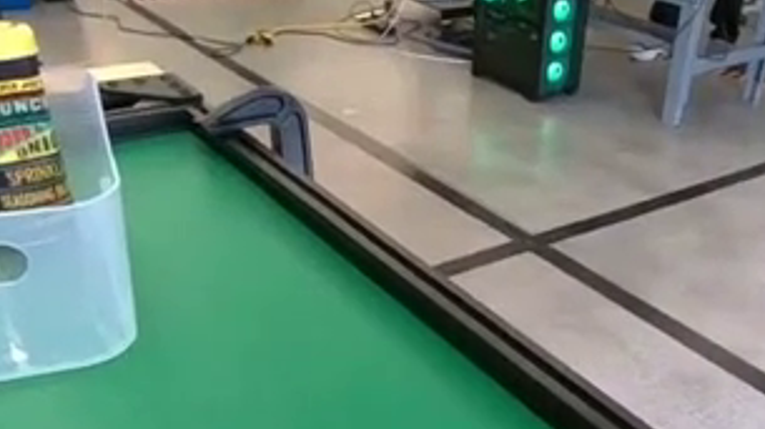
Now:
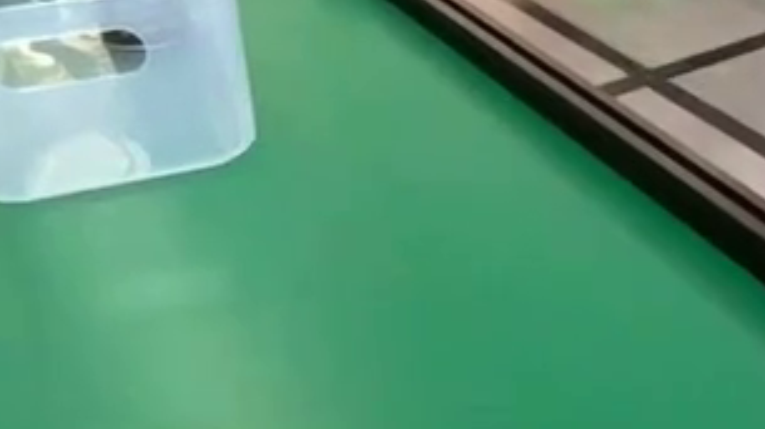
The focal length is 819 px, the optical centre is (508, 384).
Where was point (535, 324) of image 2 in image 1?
out of view
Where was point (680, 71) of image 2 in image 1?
[560, 237]
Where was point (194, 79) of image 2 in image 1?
[75, 286]
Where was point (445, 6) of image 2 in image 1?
[327, 210]
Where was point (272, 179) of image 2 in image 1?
[150, 378]
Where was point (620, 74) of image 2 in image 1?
[505, 239]
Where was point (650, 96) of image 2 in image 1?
[533, 260]
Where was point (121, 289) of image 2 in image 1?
out of view
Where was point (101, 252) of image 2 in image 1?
out of view
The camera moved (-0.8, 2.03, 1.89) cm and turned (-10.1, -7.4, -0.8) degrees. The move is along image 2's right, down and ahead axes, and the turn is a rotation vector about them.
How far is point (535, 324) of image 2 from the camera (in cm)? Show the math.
Same point in image 1: out of view, so can't triangulate
Depth ≈ 30.1 cm
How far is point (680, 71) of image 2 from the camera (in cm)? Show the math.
Same point in image 1: (560, 237)
Lens distortion: small
With the camera's turn undone = (560, 237) rotated by (10.1, 7.4, 0.8) degrees = (677, 79)
Shift in y = 79 - 71 = 8 px, too small to triangulate
Depth ≈ 213.8 cm
